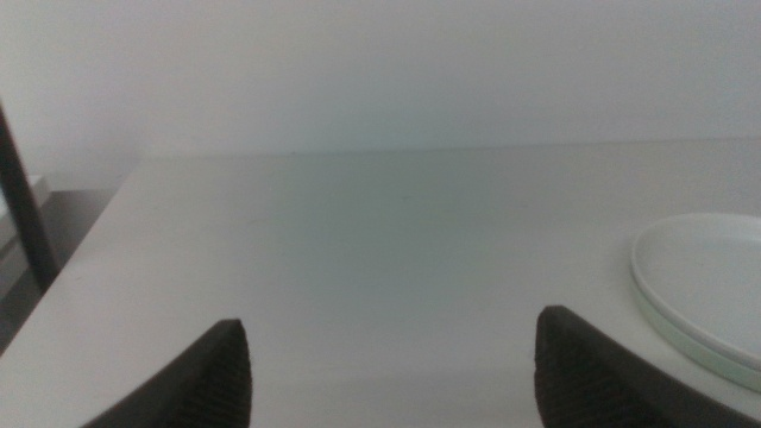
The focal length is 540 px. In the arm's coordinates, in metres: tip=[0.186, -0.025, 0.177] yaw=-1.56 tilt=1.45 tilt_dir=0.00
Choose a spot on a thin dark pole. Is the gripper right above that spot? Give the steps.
Thin dark pole: pixel (19, 197)
Going straight down, the gripper lands: below the picture
Gap right in the picture ≈ -0.266 m
Gap up in the picture ≈ 0.269 m
Picture right, in the arm's axes = (cos(yaw), sin(yaw)) = (cos(-1.56), sin(-1.56)) = (0.011, -1.000)
Picture up, in the arm's axes = (-sin(yaw), cos(yaw)) = (1.000, 0.011)
Move = gap right · picture right + gap up · picture up = -0.266 · (0.011, -1.000) + 0.269 · (1.000, 0.011) = (0.266, 0.269) m
Goal = tip + move = (0.186, -0.025) + (0.266, 0.269) = (0.452, 0.244) m
Length of the move = √(0.266² + 0.269²) = 0.378 m
Lined up (within 0.02 m)? 0.378 ≥ 0.02, so no
